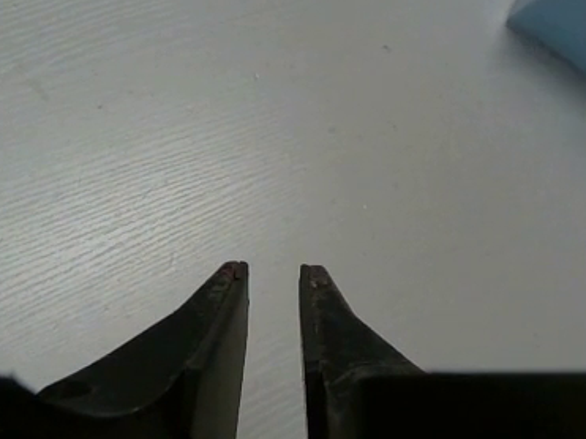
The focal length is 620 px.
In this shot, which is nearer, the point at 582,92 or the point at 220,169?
the point at 220,169

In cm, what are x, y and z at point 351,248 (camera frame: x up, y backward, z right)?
(-1.7, -35.7, 3.4)

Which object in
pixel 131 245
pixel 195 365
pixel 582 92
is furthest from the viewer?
pixel 582 92

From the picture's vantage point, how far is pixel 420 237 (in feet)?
1.217

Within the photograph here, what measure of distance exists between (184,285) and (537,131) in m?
0.255

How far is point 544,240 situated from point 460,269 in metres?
0.065

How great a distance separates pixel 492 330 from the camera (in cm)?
37.0

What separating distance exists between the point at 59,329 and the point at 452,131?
10.17 inches

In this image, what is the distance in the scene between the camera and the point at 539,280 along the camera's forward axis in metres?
0.387

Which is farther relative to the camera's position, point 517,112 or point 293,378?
point 517,112

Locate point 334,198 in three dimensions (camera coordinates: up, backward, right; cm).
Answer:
(1.2, -36.1, 2.4)

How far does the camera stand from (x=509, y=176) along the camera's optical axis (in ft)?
1.307

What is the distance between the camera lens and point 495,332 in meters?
0.371

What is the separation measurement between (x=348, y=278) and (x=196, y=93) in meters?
0.136

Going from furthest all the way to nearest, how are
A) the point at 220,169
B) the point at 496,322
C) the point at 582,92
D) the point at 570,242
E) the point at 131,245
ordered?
the point at 582,92 > the point at 570,242 > the point at 496,322 > the point at 220,169 > the point at 131,245

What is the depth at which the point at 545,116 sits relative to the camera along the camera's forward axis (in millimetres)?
418

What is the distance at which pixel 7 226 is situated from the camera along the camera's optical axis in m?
0.309

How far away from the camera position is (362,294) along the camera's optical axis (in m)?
0.352

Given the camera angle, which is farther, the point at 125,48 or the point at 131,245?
the point at 125,48

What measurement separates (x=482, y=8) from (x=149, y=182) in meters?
0.259

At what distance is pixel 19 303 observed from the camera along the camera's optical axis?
11.94 inches

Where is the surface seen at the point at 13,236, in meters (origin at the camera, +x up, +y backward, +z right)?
(-0.008, -0.309, -0.139)

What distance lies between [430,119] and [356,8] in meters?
0.086
